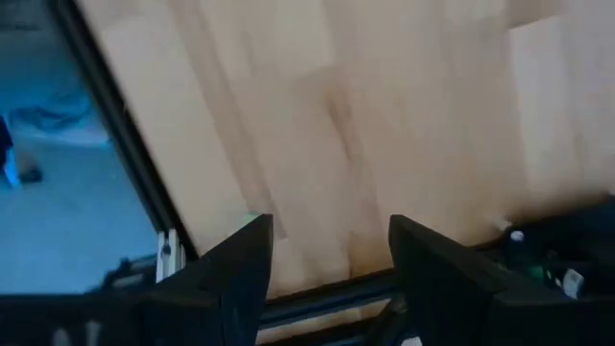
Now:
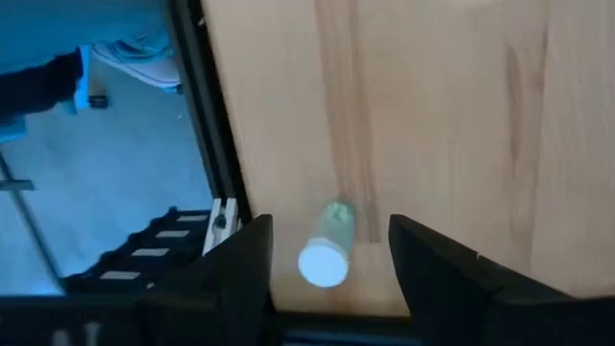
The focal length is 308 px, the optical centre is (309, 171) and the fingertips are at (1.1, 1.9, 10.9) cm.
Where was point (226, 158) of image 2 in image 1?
[160, 198]
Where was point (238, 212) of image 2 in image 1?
[179, 239]
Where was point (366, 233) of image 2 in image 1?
[276, 231]
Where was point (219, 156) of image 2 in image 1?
[154, 197]
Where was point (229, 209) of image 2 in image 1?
[171, 237]
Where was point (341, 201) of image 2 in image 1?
[251, 213]
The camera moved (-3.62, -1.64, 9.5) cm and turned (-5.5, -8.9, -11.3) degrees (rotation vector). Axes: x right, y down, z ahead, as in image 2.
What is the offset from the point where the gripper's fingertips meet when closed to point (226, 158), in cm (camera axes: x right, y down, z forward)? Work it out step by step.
Same point in image 1: (160, 198)
Lens distortion: small, but the shift is too small to rely on once the turn is undone
Depth ≈ 22.8 cm
Right of the camera = (x − centre x) × depth / focal length = (226 − 309) × 22.8 / 308 = -6.1 cm
Down from the camera = (y − centre y) × depth / focal length = (158 − 171) × 22.8 / 308 = -1.0 cm
Offset = (right, down, depth) − fingertips = (-6.1, -1.0, 22.8) − (1.1, 1.9, 10.9) = (-7.2, -2.9, 11.9) cm
Between the fingers? no
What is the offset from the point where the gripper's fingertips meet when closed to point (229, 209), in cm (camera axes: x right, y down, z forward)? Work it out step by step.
Same point in image 1: (171, 237)
Lens distortion: small
Without the rotation = (171, 237) rotated by (5.5, 8.9, 11.3) degrees = (220, 182)
Parallax in y = 182 − 209 = -27 px
Pixels from centre = 182 − 171 = 11 px
Depth = (focal length × move down − pixels from centre × move ahead) / parallax = (308 × (-1.64) − 11 × 9.5) / (-27) = (-505.12 − 104.5) / (-27) = -609.62 / (-27) = 22.6 cm
Right of the camera = (x − centre x) × depth / focal length = (229 − 309) × 22.6 / 308 = -5.9 cm
Down from the camera = (y − centre y) × depth / focal length = (209 − 171) × 22.6 / 308 = 2.8 cm
Offset = (right, down, depth) − fingertips = (-5.9, 2.8, 22.6) − (1.1, 1.9, 10.9) = (-7.0, 0.9, 11.7) cm
Between the fingers? no
